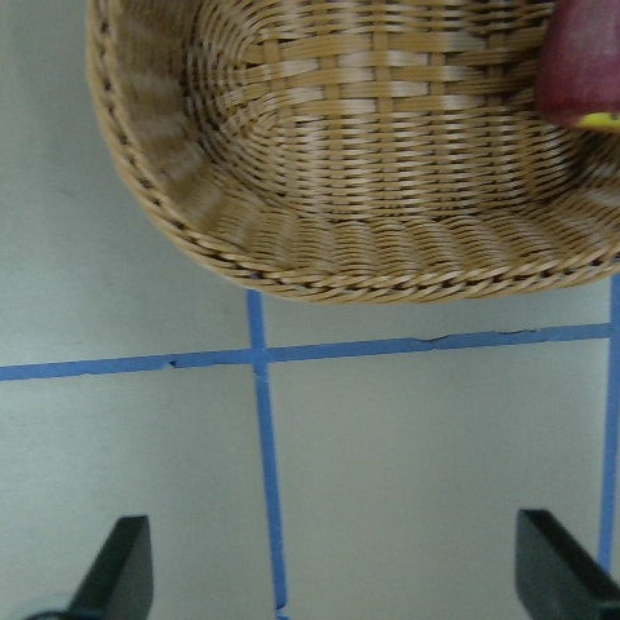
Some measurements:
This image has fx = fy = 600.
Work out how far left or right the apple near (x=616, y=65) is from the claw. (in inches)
right by 5.8
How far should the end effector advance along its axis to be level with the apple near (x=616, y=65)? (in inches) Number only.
5.8
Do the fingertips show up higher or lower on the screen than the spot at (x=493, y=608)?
higher
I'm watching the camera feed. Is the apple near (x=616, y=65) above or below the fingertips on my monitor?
above
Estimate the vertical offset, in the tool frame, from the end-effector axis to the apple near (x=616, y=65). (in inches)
up by 6.3
